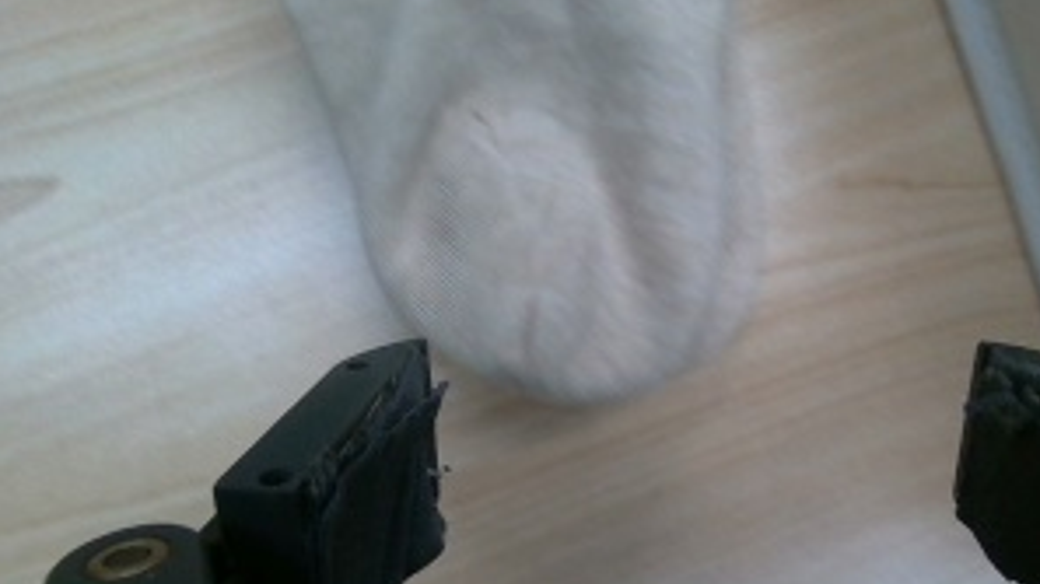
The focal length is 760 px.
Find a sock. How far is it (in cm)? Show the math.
Position in the image: (527, 75)
Opposite edges: (351, 180), (751, 180)
Size in pixels = 751 - 351 = 400 px
Actual size: about 8.5 cm
Depth = focal length * actual size / size in pixels = 760 * 8.5 / 400 = 16.1 cm
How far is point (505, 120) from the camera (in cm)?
15.8
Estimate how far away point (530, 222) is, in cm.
16.0
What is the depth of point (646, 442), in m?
0.17
